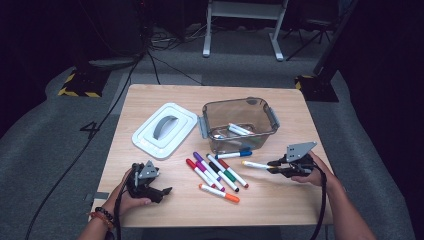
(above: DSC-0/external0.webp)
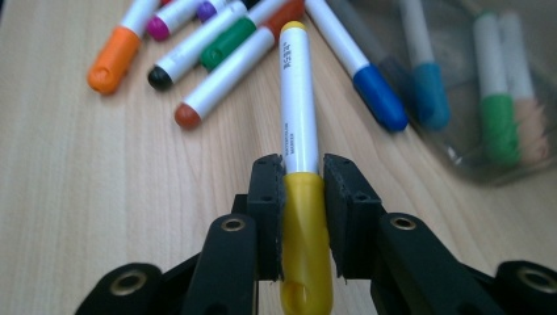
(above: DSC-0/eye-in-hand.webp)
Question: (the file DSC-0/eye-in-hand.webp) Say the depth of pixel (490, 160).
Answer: I'd say 16.8 centimetres.

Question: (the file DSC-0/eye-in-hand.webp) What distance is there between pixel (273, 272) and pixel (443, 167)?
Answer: Around 14.1 centimetres, point to point.

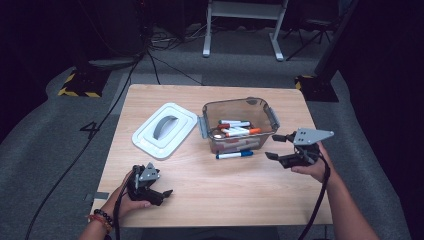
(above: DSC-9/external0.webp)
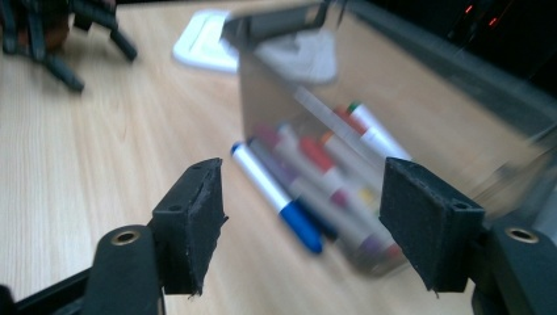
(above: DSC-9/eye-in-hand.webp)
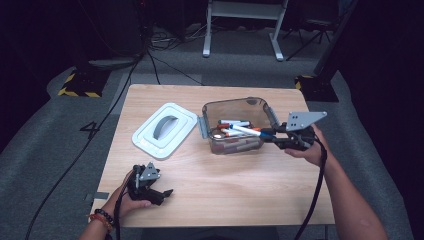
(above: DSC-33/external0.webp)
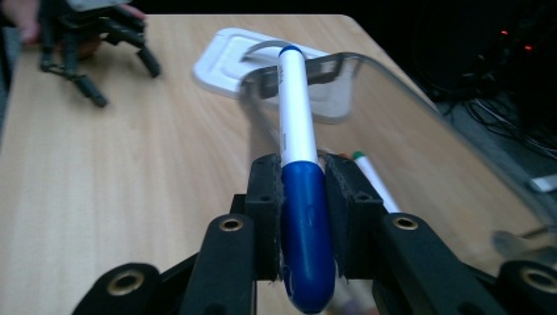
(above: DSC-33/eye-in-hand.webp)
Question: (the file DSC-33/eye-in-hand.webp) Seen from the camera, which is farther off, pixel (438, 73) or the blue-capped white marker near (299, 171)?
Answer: I think pixel (438, 73).

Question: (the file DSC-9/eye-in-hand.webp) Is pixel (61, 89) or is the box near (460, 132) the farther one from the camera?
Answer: Pixel (61, 89) is the farther one.

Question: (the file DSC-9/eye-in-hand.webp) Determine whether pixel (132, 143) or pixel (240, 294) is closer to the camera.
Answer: Pixel (240, 294) is closer.

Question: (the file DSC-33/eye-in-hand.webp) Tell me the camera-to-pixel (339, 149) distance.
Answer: Estimated at 38.4 centimetres.

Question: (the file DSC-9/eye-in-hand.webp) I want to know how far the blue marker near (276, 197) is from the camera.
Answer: I'd say 26.0 centimetres.

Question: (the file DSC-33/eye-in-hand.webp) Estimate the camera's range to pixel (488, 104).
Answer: Roughly 177.8 centimetres from the viewpoint.

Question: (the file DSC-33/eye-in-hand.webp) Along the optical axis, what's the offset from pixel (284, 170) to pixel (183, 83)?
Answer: Around 30.1 centimetres, I think.

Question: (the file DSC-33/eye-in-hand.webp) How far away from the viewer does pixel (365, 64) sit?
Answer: About 29.6 centimetres.

